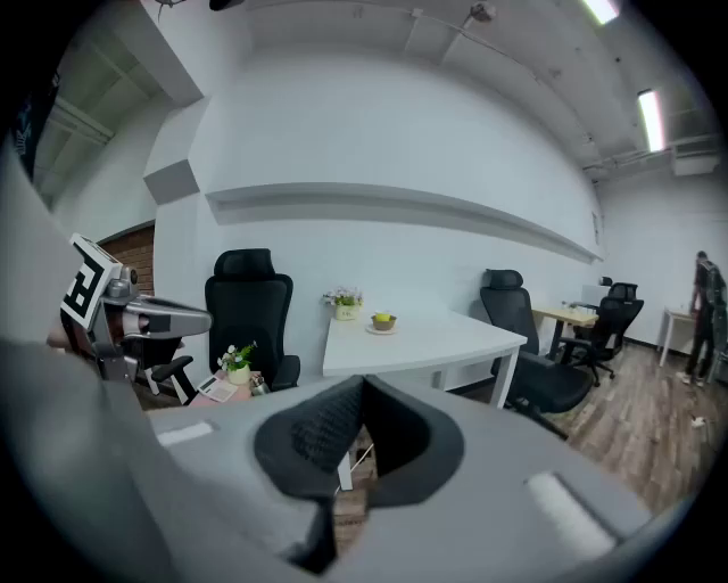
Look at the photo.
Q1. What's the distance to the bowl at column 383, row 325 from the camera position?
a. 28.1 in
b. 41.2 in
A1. a

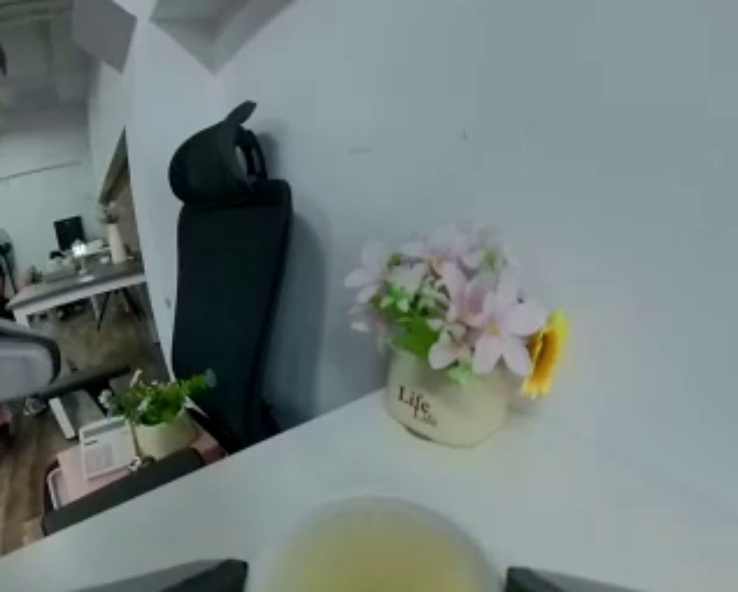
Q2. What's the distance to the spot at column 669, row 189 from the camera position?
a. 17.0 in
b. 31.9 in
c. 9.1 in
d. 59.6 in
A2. c

